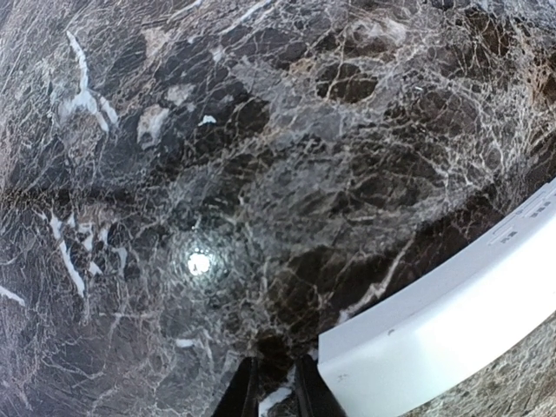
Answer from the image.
Guess how far the point at column 491, row 272 is from the lens. I need it in millimetres. Answer in JSON. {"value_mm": 61}
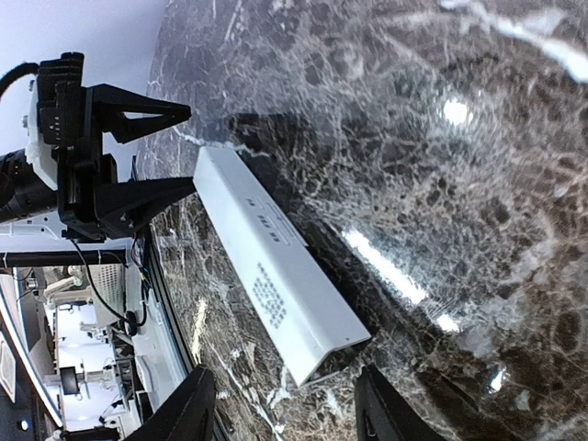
Guess how far the point at column 41, row 356 is from the lens. I need it in millimetres. Answer in JSON. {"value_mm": 2605}
